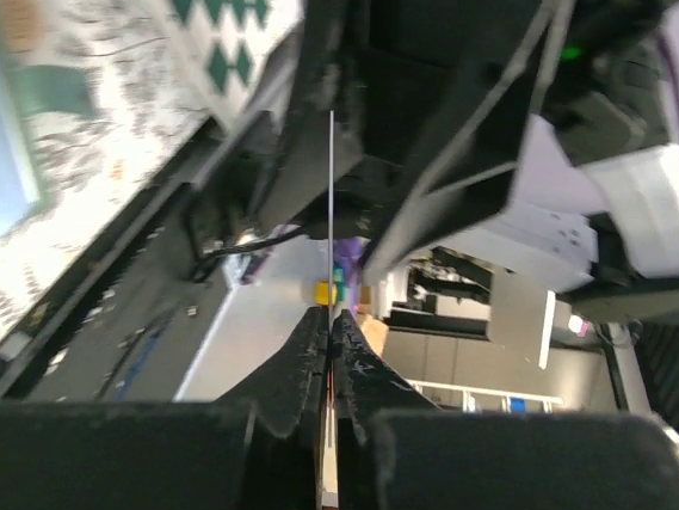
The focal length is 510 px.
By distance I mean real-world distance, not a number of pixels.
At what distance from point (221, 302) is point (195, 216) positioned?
0.098 meters

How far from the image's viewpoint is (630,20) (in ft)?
0.811

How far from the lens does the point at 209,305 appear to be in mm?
436

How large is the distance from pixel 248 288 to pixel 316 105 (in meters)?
0.353

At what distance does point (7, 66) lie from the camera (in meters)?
0.223

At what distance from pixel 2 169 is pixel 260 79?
33.2cm

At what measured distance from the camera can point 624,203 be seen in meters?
0.362

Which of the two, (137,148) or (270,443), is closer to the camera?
(270,443)

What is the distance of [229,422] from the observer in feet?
0.111

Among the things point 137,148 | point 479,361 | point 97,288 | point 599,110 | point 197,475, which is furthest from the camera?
point 479,361

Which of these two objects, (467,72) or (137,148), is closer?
(467,72)

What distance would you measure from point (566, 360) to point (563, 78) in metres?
5.506

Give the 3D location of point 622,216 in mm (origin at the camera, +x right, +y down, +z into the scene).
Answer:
(207, -28, 375)

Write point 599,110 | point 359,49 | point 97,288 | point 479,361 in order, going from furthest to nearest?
point 479,361, point 97,288, point 599,110, point 359,49

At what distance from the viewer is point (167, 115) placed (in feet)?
1.168

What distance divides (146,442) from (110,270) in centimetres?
30.2

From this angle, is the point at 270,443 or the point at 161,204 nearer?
the point at 270,443

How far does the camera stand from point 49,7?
0.244 metres

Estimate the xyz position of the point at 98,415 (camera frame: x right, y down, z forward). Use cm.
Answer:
(-1.6, 1.1, 3.3)

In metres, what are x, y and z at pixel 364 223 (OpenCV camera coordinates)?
(0.020, -0.024, 0.406)

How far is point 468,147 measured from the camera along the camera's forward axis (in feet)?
0.637

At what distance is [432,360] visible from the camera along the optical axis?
5451mm

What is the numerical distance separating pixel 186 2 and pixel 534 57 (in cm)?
28.6
